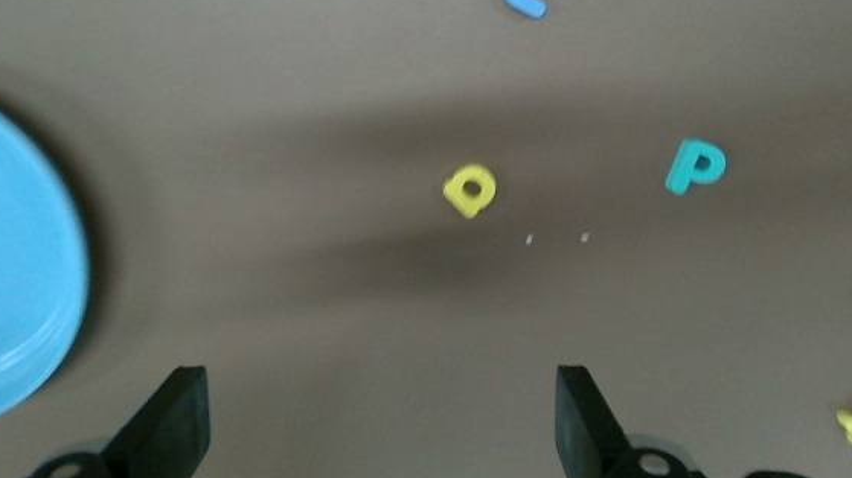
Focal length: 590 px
The forward offset of the blue plate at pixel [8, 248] from the gripper's fingertips along the gripper's pointing direction is 14.6 cm.
